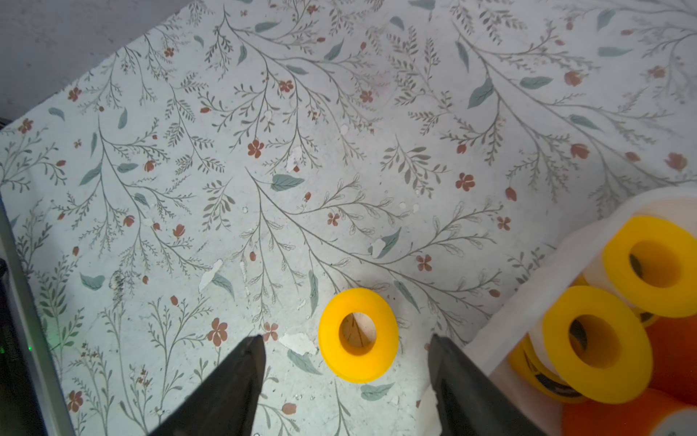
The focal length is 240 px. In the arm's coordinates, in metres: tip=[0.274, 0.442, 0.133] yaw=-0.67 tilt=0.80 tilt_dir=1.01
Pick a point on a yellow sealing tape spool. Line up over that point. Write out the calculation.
Yellow sealing tape spool: at (359, 364)
Going straight down, the gripper lands at: (360, 327)
Gap right in the picture ≈ 0.001 m
Gap up in the picture ≈ -0.020 m
Picture right, in the arm's axes = (cos(yaw), sin(yaw)) = (cos(-0.67), sin(-0.67)) = (0.784, -0.621)
Picture up, in the arm's axes = (-sin(yaw), cos(yaw)) = (0.621, 0.784)
Move = gap right · picture right + gap up · picture up = 0.001 · (0.784, -0.621) + (-0.020) · (0.621, 0.784) = (-0.012, -0.016) m
Goal = tip + move = (0.274, 0.442) + (-0.012, -0.016) = (0.262, 0.426) m
Length of the move = √((-0.012)² + (-0.016)²) = 0.02000 m
Lined up already (within 0.02 m)? 0.02000 ≥ 0.02, so no
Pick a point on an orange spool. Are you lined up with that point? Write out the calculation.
Orange spool: at (584, 418)
Going straight down, the gripper lands at: (360, 327)
Gap right in the picture ≈ 0.145 m
Gap up in the picture ≈ -0.047 m
Picture right, in the arm's axes = (cos(yaw), sin(yaw)) = (cos(-0.67), sin(-0.67)) = (0.784, -0.621)
Picture up, in the arm's axes = (-sin(yaw), cos(yaw)) = (0.621, 0.784)
Move = gap right · picture right + gap up · picture up = 0.145 · (0.784, -0.621) + (-0.047) · (0.621, 0.784) = (0.084, -0.127) m
Goal = tip + move = (0.274, 0.442) + (0.084, -0.127) = (0.358, 0.315) m
Length of the move = √(0.084² + (-0.127)²) = 0.152 m
Lined up (within 0.02 m)? 0.152 ≥ 0.02, so no
